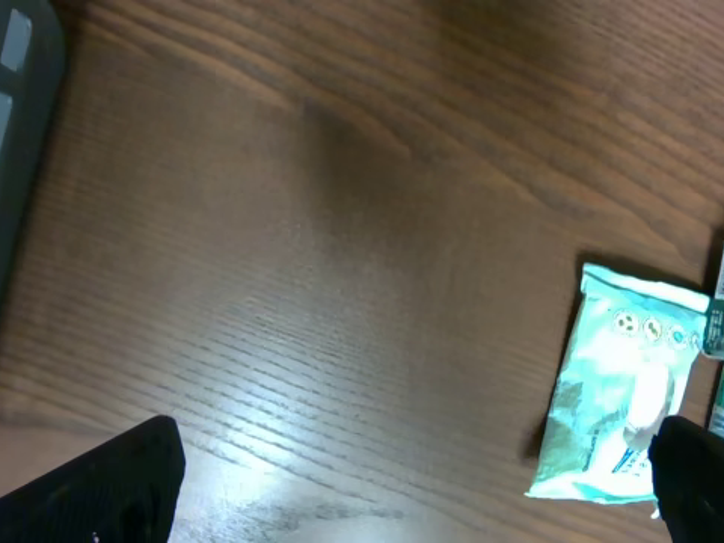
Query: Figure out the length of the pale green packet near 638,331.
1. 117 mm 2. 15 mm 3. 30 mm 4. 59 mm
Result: 1. 117 mm
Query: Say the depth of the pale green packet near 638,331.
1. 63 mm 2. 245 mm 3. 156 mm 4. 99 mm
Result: 2. 245 mm
